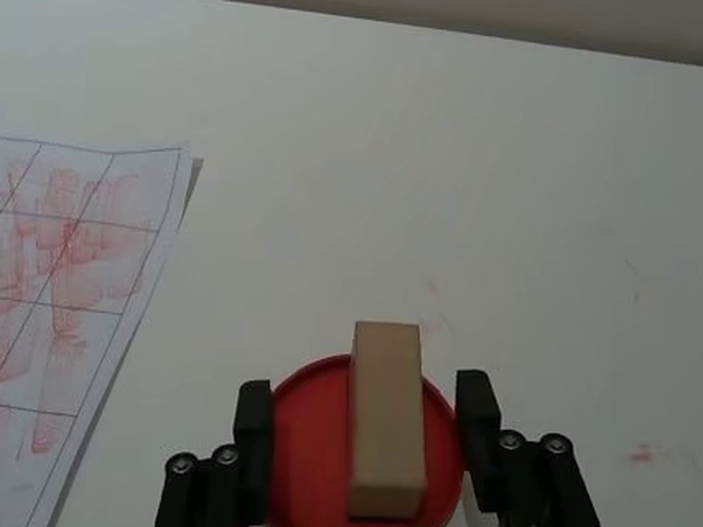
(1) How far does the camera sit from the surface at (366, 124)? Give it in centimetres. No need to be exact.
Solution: Roughly 29 centimetres.
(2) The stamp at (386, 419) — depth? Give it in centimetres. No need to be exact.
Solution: Roughly 16 centimetres.
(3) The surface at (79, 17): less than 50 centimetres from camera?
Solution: Yes.
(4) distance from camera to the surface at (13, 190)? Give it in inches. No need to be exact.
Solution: Roughly 11 inches.
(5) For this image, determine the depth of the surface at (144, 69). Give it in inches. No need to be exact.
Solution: Roughly 12 inches.
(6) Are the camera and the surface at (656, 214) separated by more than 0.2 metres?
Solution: Yes.
